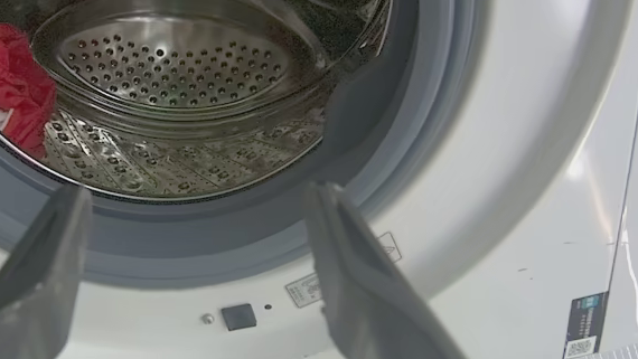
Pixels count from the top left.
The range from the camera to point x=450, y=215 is 0.372 m.
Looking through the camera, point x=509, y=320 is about 0.412 m away.
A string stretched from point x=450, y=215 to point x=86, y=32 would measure 0.492 m.
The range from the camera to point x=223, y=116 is 0.734 m.
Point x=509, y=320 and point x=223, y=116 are 0.449 m apart.
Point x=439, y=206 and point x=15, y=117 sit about 0.352 m from each other.
